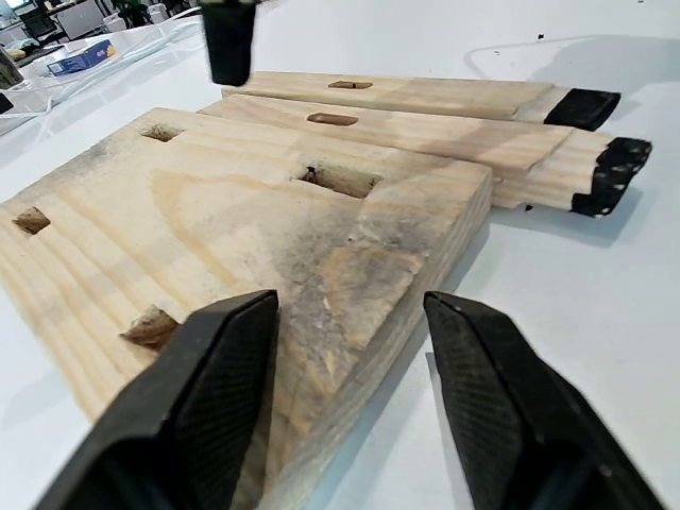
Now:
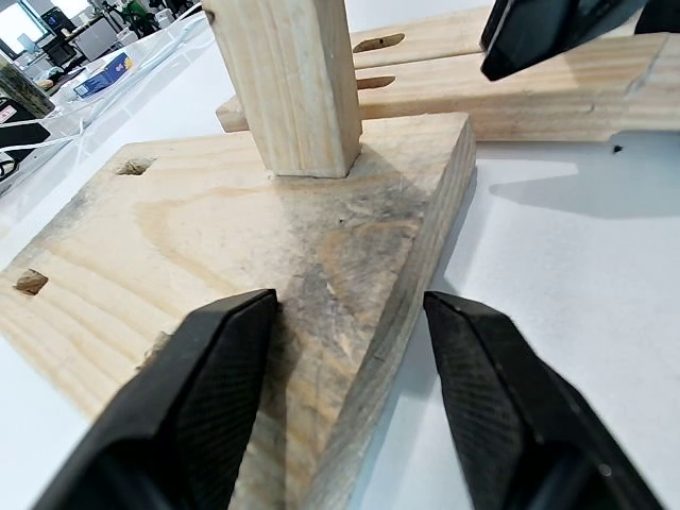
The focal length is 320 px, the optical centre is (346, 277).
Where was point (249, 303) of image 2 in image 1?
on the gripper
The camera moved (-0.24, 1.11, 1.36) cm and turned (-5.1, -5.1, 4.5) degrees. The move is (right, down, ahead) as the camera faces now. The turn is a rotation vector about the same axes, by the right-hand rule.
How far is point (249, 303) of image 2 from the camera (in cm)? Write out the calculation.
Match in image 1: it moves with the camera, so can't triangulate
Estimated depth ≈ 8.2 cm
